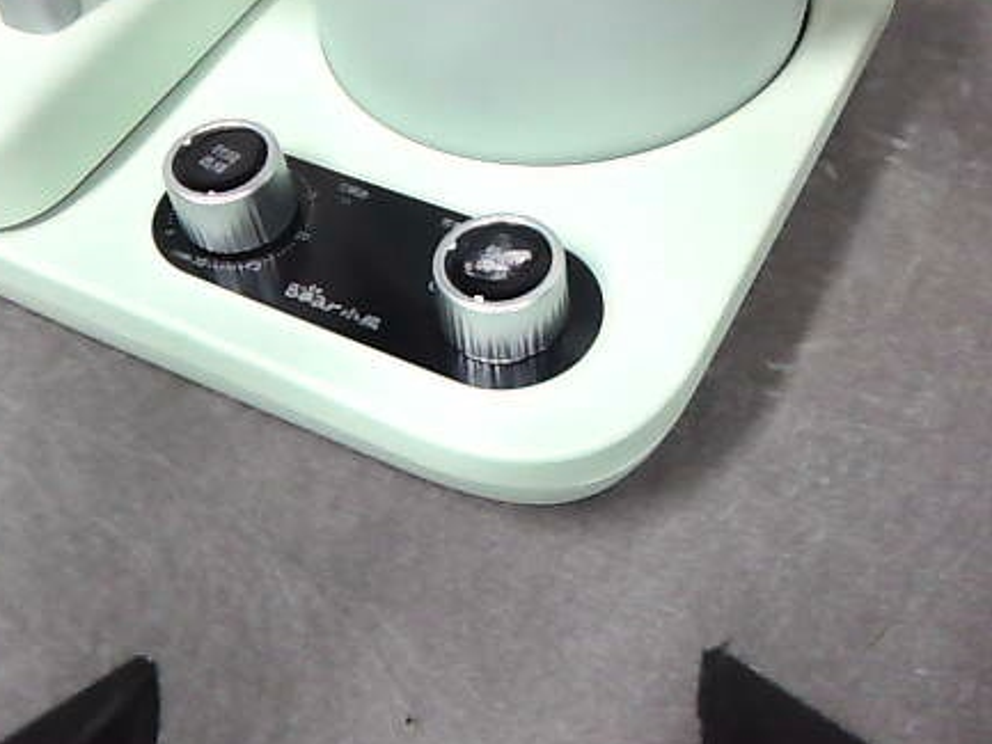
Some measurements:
What depth does the camera see the knob at (x=227, y=175) at? Reply in plain English.
About 281 mm.
Ignore everything else; how wide is the knob at (x=227, y=175)? Reply in plain English.
About 32 mm.
